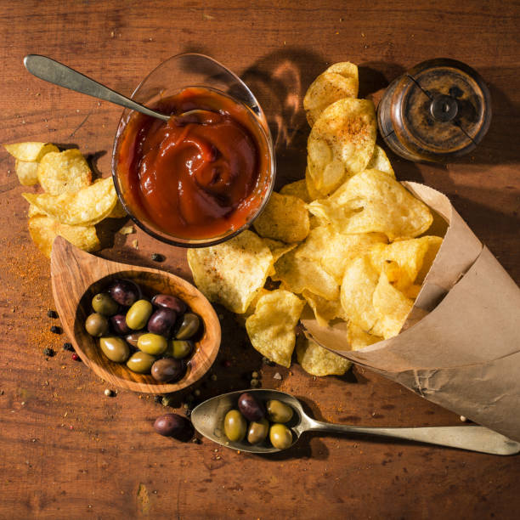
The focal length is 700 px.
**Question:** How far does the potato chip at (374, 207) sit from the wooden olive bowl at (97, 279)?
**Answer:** 19.0 centimetres.

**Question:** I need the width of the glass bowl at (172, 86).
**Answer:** 9.9 centimetres.

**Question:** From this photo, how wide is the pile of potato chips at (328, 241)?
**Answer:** 15.6 centimetres.

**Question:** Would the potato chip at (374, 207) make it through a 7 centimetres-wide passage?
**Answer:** Yes.

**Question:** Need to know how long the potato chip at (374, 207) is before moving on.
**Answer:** 8.0 centimetres.

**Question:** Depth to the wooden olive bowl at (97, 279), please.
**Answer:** 46.7 centimetres.

